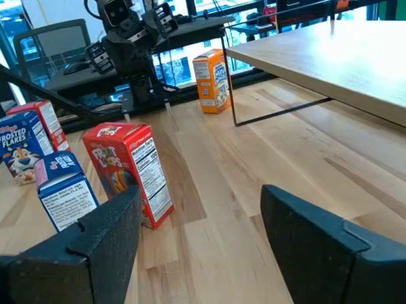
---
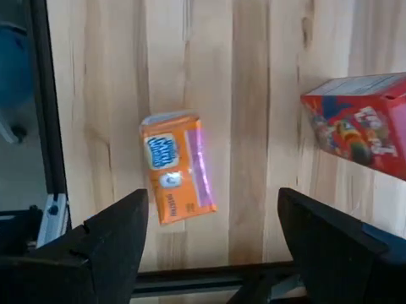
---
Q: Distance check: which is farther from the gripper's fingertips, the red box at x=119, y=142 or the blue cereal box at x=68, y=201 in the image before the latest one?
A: The red box
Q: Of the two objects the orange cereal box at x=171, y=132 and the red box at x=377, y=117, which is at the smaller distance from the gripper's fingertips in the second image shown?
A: The orange cereal box
